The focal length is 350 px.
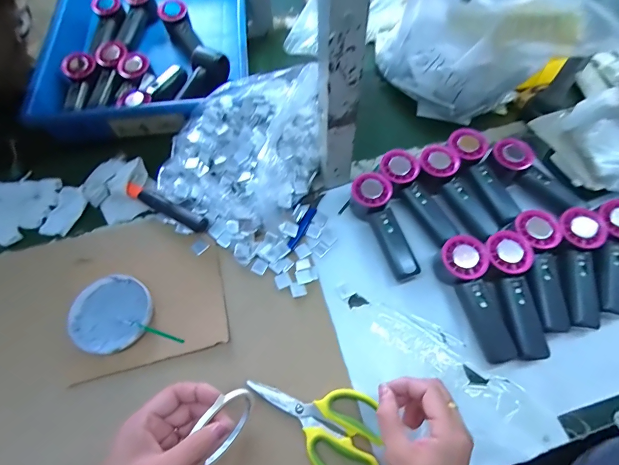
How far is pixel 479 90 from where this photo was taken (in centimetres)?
56.1

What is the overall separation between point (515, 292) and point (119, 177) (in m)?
0.603

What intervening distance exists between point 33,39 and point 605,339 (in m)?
1.003

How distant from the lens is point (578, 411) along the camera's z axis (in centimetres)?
40.5

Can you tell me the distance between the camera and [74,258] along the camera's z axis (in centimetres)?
51.0

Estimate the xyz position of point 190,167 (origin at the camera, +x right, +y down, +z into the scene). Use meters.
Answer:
(-0.189, -0.103, 0.552)

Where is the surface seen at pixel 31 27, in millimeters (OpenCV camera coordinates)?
(-474, -349, 591)

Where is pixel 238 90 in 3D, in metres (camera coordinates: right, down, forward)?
(-0.114, -0.226, 0.552)

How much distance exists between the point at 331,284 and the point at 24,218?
19.39 inches

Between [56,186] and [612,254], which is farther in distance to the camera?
[56,186]

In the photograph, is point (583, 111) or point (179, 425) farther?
point (583, 111)

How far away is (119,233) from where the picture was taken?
0.531 m

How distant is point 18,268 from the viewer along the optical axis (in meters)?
0.513

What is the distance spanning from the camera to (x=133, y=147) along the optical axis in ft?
2.083

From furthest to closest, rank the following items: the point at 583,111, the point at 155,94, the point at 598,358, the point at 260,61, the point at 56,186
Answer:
the point at 260,61
the point at 155,94
the point at 56,186
the point at 583,111
the point at 598,358

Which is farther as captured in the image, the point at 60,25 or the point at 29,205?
the point at 60,25

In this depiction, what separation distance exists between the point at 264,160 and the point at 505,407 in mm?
439

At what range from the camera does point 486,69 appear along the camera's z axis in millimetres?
524

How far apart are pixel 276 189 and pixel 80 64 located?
0.527 m

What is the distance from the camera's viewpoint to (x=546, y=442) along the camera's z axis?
390mm

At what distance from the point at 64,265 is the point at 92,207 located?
10.3 cm

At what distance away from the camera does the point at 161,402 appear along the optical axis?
32.9cm

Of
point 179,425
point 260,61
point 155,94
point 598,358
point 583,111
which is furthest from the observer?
point 260,61
